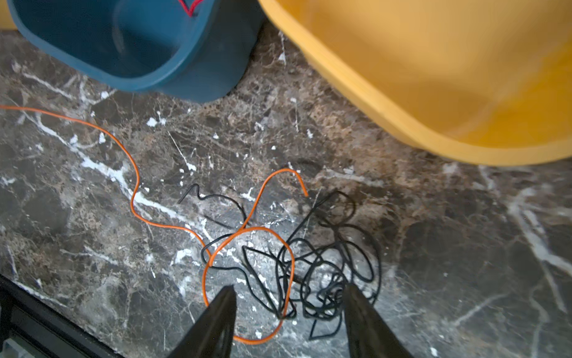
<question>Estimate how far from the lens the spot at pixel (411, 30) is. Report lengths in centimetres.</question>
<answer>12.8</answer>
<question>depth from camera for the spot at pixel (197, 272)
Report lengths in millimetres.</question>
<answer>182</answer>
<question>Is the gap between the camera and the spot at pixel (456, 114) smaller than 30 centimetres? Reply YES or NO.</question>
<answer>YES</answer>
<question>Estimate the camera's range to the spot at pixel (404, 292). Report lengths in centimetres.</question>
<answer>13.8</answer>
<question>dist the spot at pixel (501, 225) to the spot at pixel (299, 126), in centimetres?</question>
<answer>13.8</answer>
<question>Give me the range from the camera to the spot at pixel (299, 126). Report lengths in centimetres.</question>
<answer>15.3</answer>
